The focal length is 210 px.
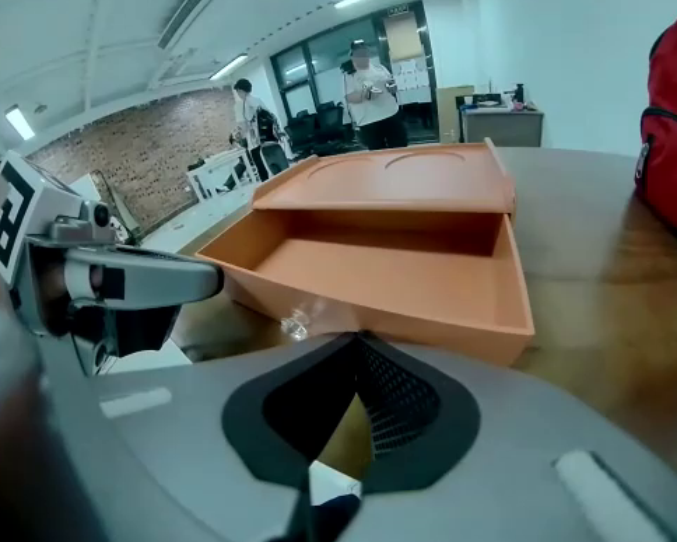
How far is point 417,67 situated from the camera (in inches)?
94.03

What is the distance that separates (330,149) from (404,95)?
168.0 centimetres

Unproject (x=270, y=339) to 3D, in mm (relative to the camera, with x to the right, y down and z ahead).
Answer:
(-58, 59, 179)

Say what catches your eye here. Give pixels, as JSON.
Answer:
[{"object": "drawer", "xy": [388, 266]}, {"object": "small clear knob", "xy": [294, 325]}]

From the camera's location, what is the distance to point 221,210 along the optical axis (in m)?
3.32

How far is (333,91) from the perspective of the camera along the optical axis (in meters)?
3.30

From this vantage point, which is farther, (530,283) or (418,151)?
(418,151)

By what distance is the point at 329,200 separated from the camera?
178mm

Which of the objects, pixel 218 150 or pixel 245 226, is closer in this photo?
pixel 245 226

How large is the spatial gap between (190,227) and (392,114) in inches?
135.28

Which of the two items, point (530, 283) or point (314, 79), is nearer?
point (530, 283)

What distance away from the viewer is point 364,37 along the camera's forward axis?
2357mm

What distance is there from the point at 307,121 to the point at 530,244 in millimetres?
4392

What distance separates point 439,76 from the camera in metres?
2.18

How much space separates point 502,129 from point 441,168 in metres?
1.29

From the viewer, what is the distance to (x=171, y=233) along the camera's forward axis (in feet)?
10.74

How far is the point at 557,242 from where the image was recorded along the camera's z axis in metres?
0.15

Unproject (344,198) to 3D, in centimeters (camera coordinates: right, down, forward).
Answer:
(0.5, -6.2, 17.5)
